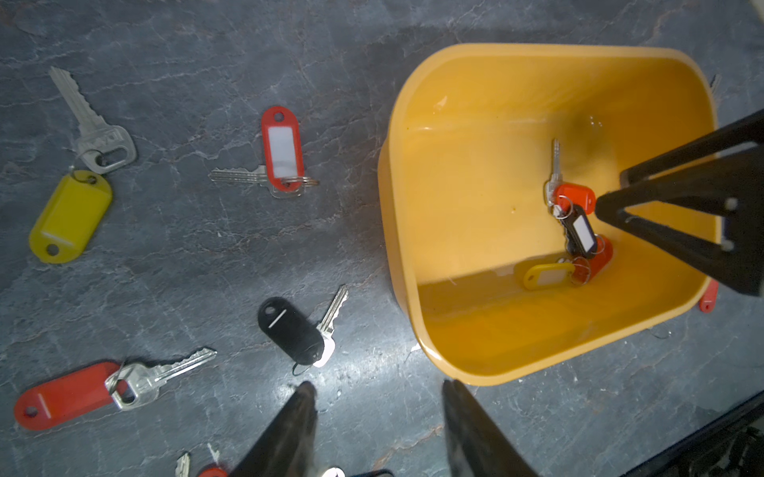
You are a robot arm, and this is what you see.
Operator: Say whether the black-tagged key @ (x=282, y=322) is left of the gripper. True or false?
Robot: True
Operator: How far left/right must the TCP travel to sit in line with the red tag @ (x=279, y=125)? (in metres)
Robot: Left by 0.062 m
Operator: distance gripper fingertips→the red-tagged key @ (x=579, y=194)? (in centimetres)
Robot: 23.2 cm
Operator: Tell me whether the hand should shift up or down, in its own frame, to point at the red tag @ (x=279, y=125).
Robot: Up
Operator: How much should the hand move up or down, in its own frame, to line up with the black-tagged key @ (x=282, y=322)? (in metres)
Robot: Down by 0.033 m
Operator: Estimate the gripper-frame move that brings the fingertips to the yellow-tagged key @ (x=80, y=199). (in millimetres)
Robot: Left by 156 mm, then up by 43 mm, then forward by 71 mm
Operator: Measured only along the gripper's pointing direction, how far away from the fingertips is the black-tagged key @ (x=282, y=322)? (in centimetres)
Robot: 6.8 cm
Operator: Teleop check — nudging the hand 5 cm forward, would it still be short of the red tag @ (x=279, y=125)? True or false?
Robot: True
